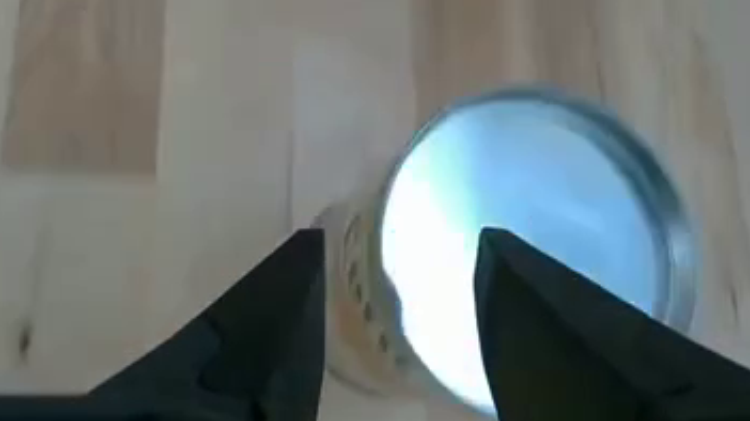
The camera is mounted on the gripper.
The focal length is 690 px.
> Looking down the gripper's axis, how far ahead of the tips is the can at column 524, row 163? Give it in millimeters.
About 33 mm.
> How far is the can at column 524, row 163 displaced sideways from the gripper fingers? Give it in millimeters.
27 mm to the right, approximately.
